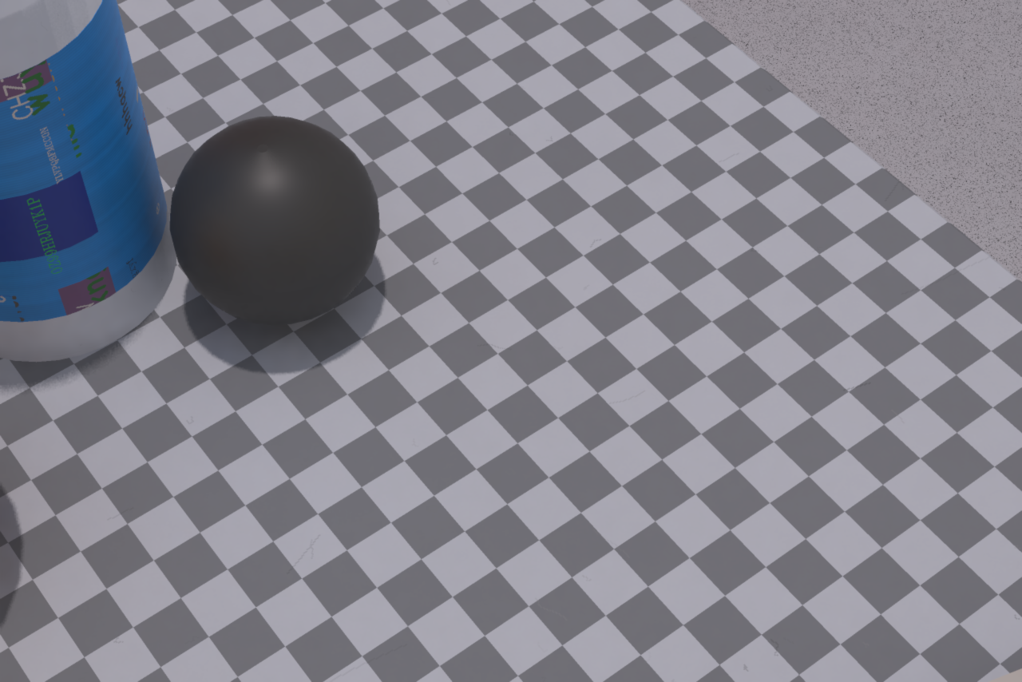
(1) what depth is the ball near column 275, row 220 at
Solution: 0.376 metres
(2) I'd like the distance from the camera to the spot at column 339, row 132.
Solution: 0.450 metres
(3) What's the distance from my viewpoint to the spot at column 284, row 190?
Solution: 0.377 metres
